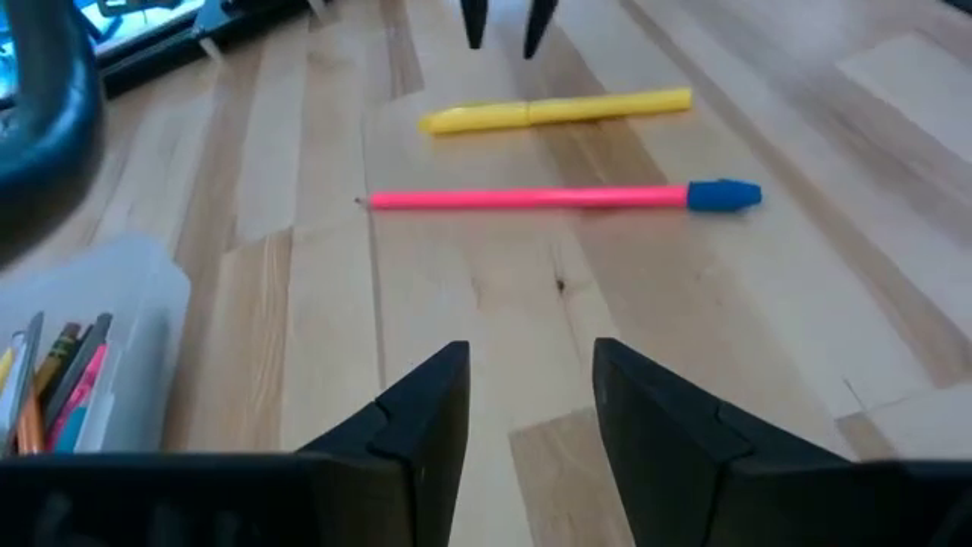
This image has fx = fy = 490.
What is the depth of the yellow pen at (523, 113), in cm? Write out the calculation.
Physical size ≈ 13.9 cm
Edges: (419, 122), (691, 100)
Size in pixels = √((691 − 419)² + (122 − 100)²) = 273 px
Distance = focal length × physical size ÷ size in pixels = 490 × 13.9 ÷ 273 = 24.9 cm
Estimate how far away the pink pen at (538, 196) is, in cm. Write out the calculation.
Physical size ≈ 17.7 cm
Edges: (371, 196), (761, 196)
Size in pixels = 761 − 371 = 390 px
Distance = focal length × physical size ÷ size in pixels = 490 × 17.7 ÷ 390 = 22.2 cm
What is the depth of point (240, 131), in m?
0.353
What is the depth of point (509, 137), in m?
0.252
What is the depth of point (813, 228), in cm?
17.1
